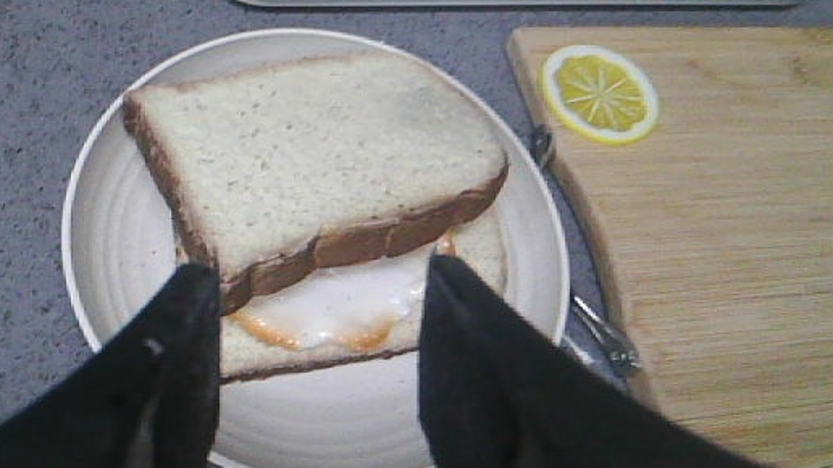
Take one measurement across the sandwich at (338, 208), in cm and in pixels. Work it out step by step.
Actual size ≈ 12.8 cm
Endpoints: (177, 235), (503, 181)
Size in the image = √((503 − 177)² + (235 − 181)²) = 330 px
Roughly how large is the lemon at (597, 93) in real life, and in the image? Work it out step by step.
Actual size ≈ 6.1 cm
Endpoints: (542, 66), (656, 123)
Size in the image = √((656 − 542)² + (123 − 66)²) = 127 px
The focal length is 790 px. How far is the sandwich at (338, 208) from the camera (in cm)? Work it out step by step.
Depth = focal length × actual size ÷ size in the image = 790 × 12.8 ÷ 330 = 30.6 cm
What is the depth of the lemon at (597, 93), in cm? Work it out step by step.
Depth = focal length × actual size ÷ size in the image = 790 × 6.1 ÷ 127 = 37.9 cm
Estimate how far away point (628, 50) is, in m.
0.418
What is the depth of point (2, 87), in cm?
35.1
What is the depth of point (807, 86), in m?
0.424
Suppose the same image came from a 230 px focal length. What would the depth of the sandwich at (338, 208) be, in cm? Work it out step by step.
Depth = focal length × actual size ÷ size in the image = 230 × 12.8 ÷ 330 = 8.9 cm
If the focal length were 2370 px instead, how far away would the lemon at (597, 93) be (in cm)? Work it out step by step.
Depth = focal length × actual size ÷ size in the image = 2370 × 6.1 ÷ 127 = 113.8 cm
